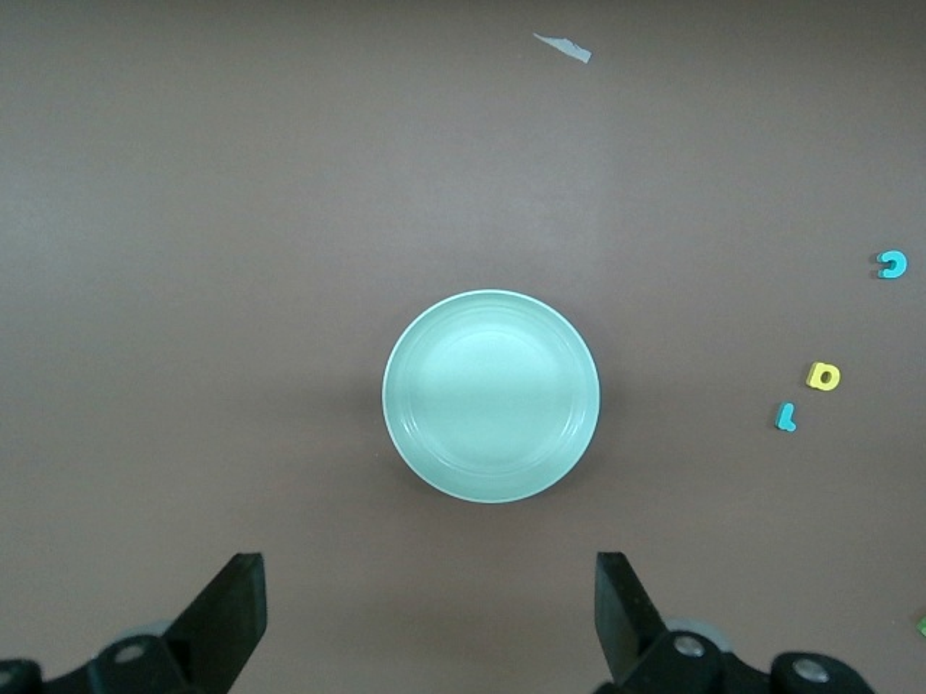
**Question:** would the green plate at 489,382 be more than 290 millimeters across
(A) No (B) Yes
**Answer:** A

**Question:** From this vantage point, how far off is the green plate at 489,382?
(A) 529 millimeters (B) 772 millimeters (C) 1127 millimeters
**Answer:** A

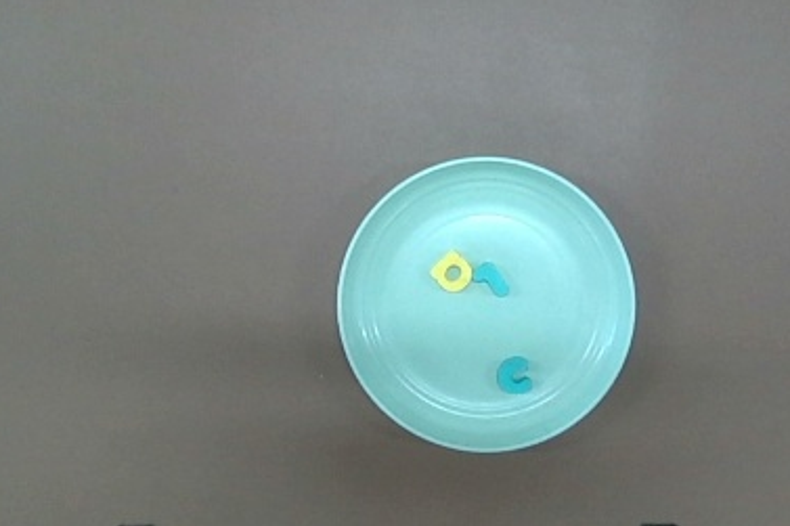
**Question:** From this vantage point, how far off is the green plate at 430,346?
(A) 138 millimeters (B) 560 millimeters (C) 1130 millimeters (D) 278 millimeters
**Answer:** B

